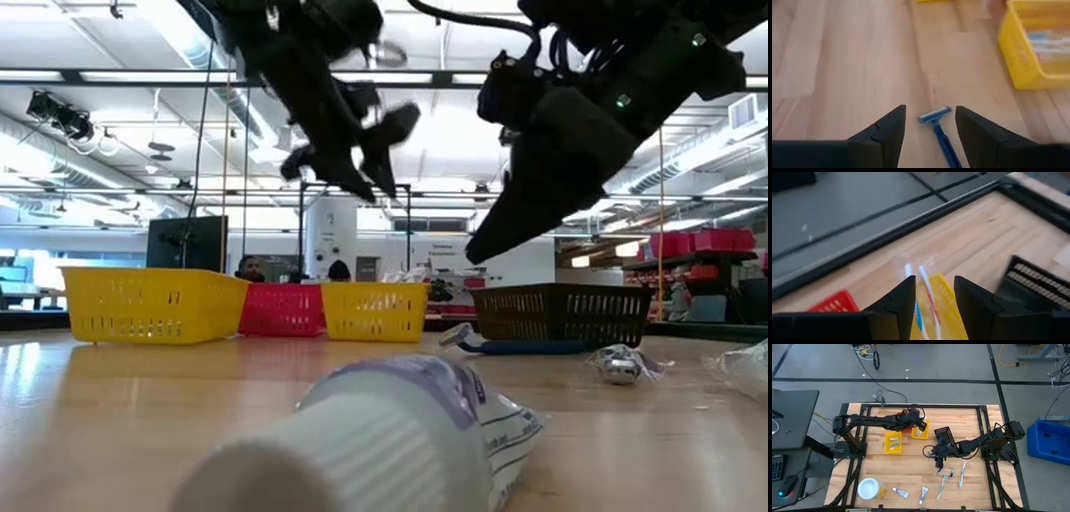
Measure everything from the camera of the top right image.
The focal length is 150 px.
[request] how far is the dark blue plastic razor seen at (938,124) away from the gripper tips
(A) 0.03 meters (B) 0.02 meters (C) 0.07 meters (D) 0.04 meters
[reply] (C)
